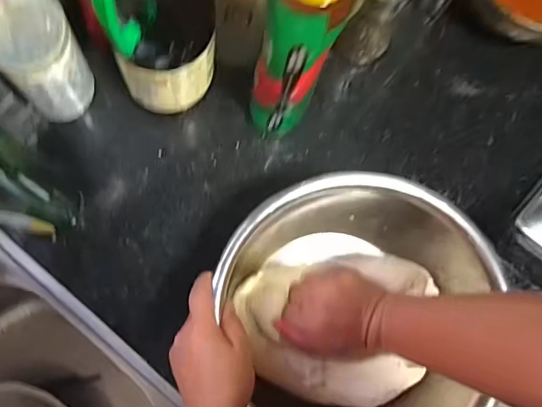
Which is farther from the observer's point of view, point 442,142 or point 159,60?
point 442,142

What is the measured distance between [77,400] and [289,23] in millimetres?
608

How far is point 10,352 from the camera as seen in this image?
0.644 metres

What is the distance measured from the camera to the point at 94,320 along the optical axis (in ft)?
1.634

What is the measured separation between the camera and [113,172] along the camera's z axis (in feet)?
1.778

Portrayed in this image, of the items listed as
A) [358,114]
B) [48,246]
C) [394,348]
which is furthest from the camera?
[358,114]

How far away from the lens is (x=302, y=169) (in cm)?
57.6

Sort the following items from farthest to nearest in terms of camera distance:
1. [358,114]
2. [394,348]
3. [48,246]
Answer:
1. [358,114]
2. [48,246]
3. [394,348]

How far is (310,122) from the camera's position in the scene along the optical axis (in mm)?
582

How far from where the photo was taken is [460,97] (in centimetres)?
62.0

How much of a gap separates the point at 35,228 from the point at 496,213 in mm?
527

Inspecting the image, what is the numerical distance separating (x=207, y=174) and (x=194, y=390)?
26.9cm

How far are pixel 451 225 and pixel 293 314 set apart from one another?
0.553ft

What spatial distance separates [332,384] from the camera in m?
0.466

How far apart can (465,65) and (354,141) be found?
0.550ft

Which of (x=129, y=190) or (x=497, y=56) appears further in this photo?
(x=497, y=56)

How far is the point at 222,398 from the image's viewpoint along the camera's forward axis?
363 millimetres

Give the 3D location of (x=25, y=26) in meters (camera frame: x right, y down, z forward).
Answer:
(-0.240, -0.172, 0.438)

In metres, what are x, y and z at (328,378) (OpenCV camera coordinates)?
(0.057, 0.180, 0.469)

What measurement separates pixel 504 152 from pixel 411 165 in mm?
110

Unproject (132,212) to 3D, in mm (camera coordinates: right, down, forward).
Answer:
(-167, 11, 532)

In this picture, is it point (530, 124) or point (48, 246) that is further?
point (530, 124)

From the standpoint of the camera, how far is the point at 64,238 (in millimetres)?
517
